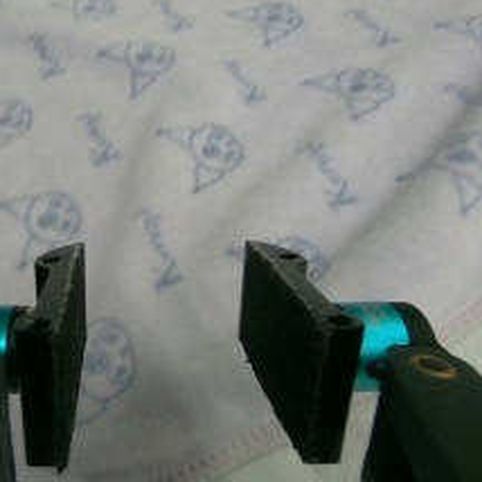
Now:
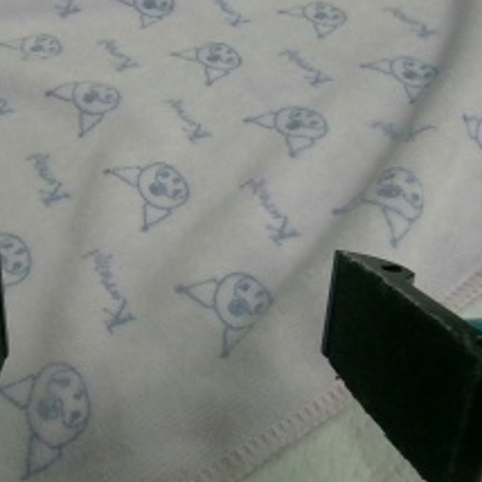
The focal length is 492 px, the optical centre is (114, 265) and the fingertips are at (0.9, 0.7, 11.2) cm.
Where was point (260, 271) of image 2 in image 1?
[315, 236]
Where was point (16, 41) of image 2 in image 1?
[70, 1]
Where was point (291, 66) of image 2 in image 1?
[357, 26]
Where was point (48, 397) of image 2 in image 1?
[95, 353]
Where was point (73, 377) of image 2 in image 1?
[119, 334]
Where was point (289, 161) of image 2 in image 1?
[351, 124]
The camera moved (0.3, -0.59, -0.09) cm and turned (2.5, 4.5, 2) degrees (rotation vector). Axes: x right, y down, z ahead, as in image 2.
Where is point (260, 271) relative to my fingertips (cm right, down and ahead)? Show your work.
Same point in image 1: (315, 236)
Lens distortion: small
With the camera's turn undone = (315, 236) rotated by (-2.5, -4.5, -2) degrees = (270, 252)
Disparity in y = 252 - 271 = -19 px
Pixels from centre = 252 - 265 = -13 px
Depth = (focal length × move down - pixels from centre × move ahead) / disparity = (492 × (-0.59) - (-13) × (-0.09)) / (-19) = (-290.28 - 1.17) / (-19) = -291.45 / (-19) = 15.3 cm
Right of the camera = (x - centre x) × depth / focal length = (260 - 114) × 15.3 / 492 = 4.5 cm
Down from the camera = (y - centre y) × depth / focal length = (271 - 265) × 15.3 / 492 = 0.2 cm
From the fingertips = (right, down, depth) - fingertips = (4.5, 0.2, 15.3) - (0.9, 0.7, 11.2) = (3.6, -0.5, 4.1) cm
Is that point where the fingertips would close? no
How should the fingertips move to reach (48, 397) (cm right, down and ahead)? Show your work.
Same point in image 1: (95, 353)
Lens distortion: small
With the camera's turn undone = (95, 353) rotated by (-2.5, -4.5, -2) degrees = (59, 377)
Disparity in y = 377 - 397 = -20 px
Pixels from centre = 377 - 265 = 112 px
Depth = (focal length × move down - pixels from centre × move ahead) / disparity = (492 × (-0.59) - 112 × (-0.09)) / (-20) = (-290.28 - (-10.08)) / (-20) = -280.2 / (-20) = 14.0 cm
Right of the camera = (x - centre x) × depth / focal length = (48 - 114) × 14.0 / 492 = -1.9 cm
Down from the camera = (y - centre y) × depth / focal length = (397 - 265) × 14.0 / 492 = 3.8 cm
From the fingertips = (right, down, depth) - fingertips = (-1.9, 3.8, 14.0) - (0.9, 0.7, 11.2) = (-2.8, 3.1, 2.8) cm
Is that point where the fingertips would close? no
